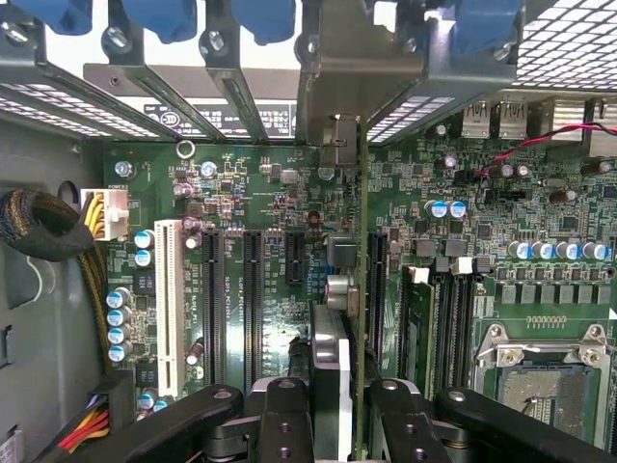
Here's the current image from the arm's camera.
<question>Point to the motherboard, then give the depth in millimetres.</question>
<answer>482,222, 196 mm</answer>
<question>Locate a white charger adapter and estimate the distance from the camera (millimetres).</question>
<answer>White charger adapter not found</answer>
